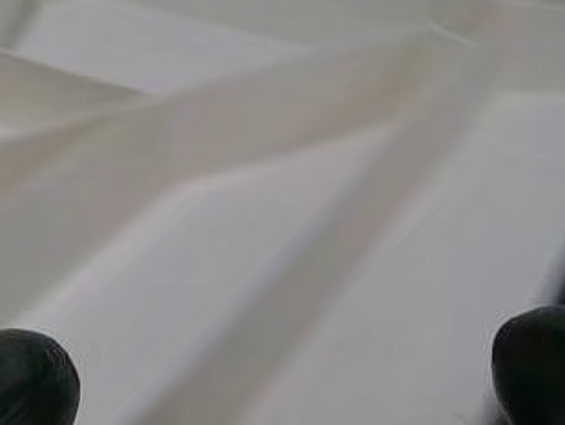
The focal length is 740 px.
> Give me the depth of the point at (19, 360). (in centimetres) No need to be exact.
The depth is 8 cm.
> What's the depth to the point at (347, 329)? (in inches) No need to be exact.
That's 7 in.
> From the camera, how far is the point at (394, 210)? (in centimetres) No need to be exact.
Maybe 20 cm.
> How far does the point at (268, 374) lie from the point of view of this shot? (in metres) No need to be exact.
About 0.16 m from the camera.
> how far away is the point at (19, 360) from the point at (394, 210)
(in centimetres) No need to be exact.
My estimate is 14 cm.
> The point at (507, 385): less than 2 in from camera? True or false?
false
